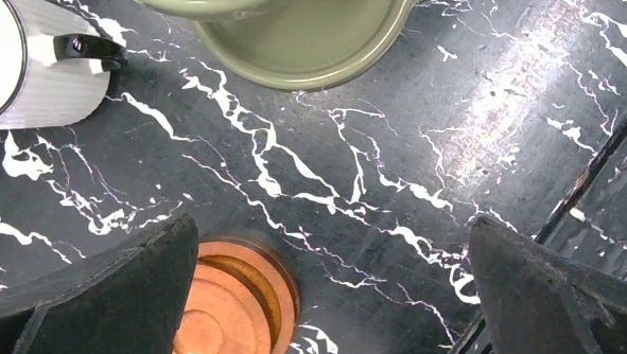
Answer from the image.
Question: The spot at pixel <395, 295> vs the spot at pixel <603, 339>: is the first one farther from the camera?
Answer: Yep.

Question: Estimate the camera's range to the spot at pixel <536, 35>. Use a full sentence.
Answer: The depth of the spot at pixel <536, 35> is 0.313 m.

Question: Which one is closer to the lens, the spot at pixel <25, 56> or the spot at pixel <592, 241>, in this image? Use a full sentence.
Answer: Of the spot at pixel <25, 56> and the spot at pixel <592, 241>, the shallower in depth is the spot at pixel <25, 56>.

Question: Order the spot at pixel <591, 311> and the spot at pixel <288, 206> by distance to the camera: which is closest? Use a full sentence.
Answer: Comparing the spot at pixel <591, 311> and the spot at pixel <288, 206>, the smaller distance from the camera belongs to the spot at pixel <591, 311>.

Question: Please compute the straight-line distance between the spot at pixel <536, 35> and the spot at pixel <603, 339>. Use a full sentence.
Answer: From the spot at pixel <536, 35> to the spot at pixel <603, 339> it is 0.294 m.

